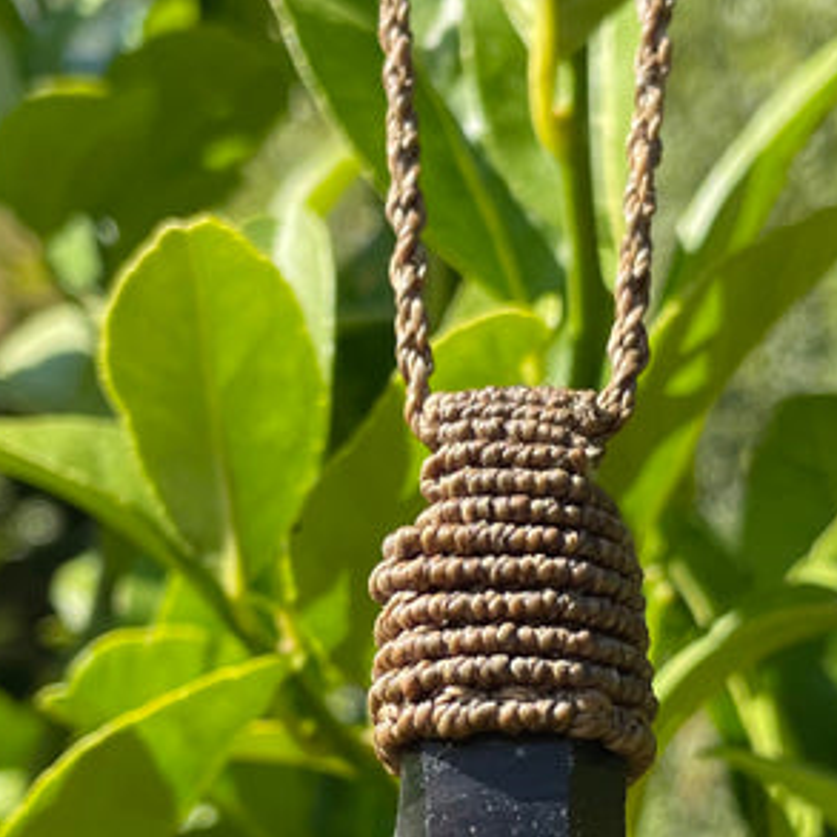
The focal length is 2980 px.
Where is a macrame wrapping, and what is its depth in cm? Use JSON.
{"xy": [512, 584], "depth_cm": 20.4}
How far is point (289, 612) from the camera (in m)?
0.26
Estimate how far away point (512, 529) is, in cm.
20.4
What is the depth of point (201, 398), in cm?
25.5
